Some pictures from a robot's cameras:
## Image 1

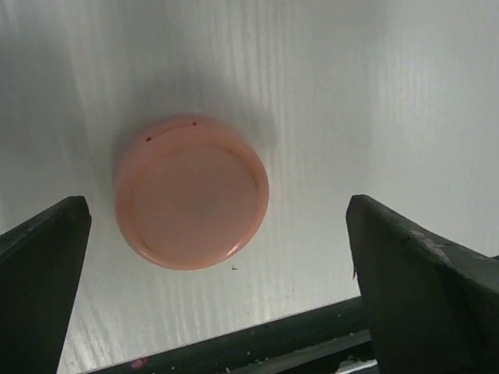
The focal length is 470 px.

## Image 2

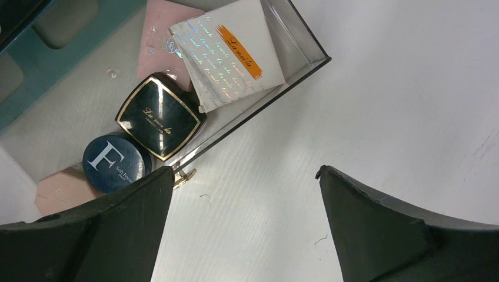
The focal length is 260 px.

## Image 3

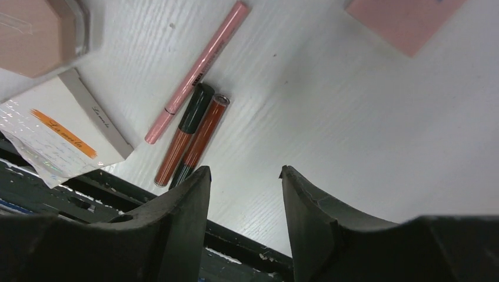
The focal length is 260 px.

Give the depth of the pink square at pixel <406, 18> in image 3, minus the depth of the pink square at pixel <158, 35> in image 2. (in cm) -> -8.1
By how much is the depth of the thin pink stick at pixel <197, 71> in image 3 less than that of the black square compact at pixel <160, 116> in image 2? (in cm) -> 5.6
